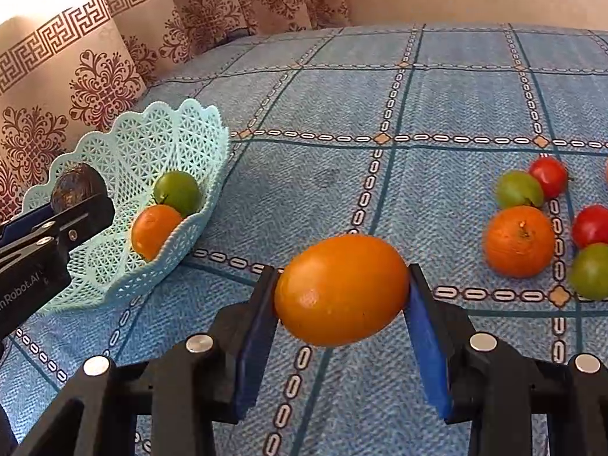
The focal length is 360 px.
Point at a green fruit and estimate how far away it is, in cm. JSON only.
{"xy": [595, 276], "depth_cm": 13.9}
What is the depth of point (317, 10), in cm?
104.1
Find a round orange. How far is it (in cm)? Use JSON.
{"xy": [345, 286], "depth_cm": 9.9}
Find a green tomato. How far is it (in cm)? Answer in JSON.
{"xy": [517, 189], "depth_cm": 18.9}
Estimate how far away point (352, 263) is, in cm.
10.2
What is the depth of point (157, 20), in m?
0.482
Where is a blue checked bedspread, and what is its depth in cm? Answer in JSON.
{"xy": [388, 133], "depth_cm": 28.4}
